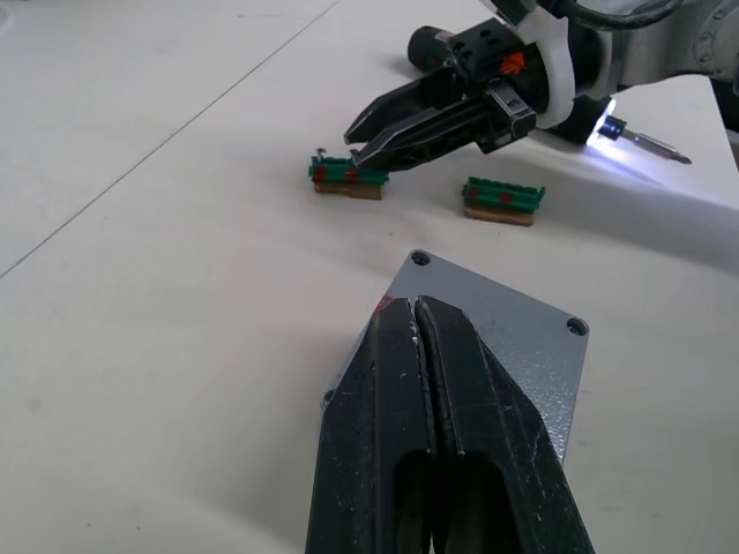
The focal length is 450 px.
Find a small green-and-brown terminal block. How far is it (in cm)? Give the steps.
Position in the image: (491, 201)
Opposite edges: (464, 196), (538, 207)
Apparent size = √((538 − 464)² + (207 − 196)²) = 75 px
True size ≈ 4.4 cm
Distance from the camera = focal length × true size ÷ apparent size = 450 × 4.4 ÷ 75 = 26.4 cm
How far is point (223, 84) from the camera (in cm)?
33.5
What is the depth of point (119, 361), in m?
0.186
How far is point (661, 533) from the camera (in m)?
0.166
